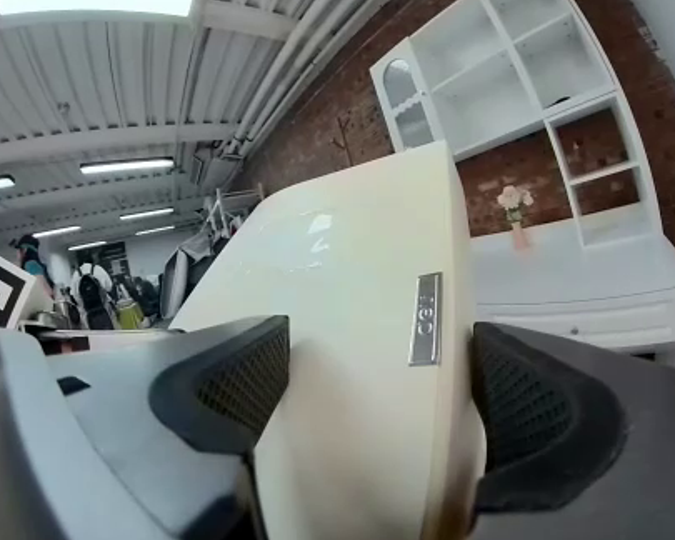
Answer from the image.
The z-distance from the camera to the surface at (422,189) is 0.121 m.
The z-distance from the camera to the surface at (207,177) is 4.205 m.
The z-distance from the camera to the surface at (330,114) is 1.905 m.
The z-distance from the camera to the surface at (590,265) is 0.559 m.
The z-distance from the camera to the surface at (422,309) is 0.094 m.
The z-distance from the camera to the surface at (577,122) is 0.655 m.
